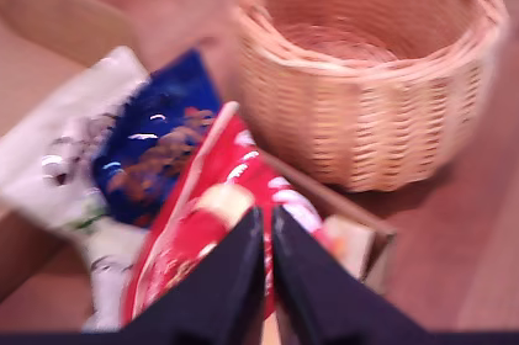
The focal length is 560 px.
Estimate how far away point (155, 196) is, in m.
0.344
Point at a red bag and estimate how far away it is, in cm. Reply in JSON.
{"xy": [215, 212], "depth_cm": 29.0}
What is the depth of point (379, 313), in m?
0.083
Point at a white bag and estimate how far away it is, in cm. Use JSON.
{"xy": [56, 147], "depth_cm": 36.5}
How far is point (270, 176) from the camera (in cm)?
30.8
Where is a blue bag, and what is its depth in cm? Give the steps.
Position in the image: (152, 139)
Edges: (109, 212), (201, 59)
Span in the image = sqrt((201 - 109)**2 + (212 - 59)**2) = 179 px
True span ~ 11.5 cm
Depth = focal length * true span / span in the image = 560 * 11.5 / 179 = 36.0 cm
